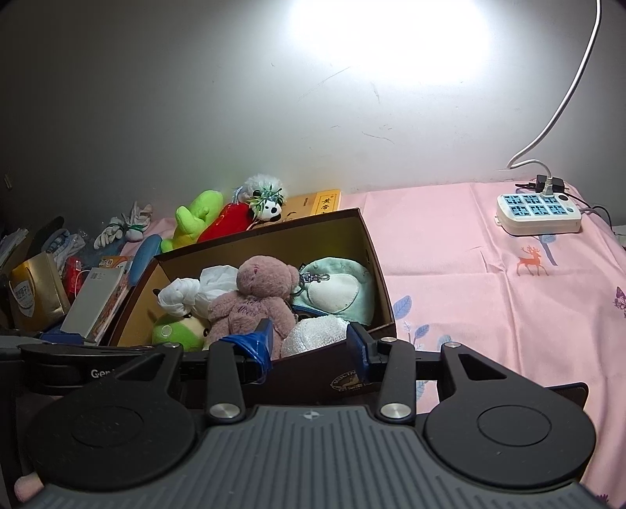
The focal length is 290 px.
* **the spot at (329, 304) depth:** 340 millimetres
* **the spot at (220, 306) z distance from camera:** 315 millimetres
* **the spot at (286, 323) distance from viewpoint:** 306 millimetres
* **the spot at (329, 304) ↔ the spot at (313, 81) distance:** 448 millimetres
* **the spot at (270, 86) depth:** 538 millimetres
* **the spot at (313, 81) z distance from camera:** 520 millimetres
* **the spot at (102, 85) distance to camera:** 552 millimetres
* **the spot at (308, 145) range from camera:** 611 millimetres
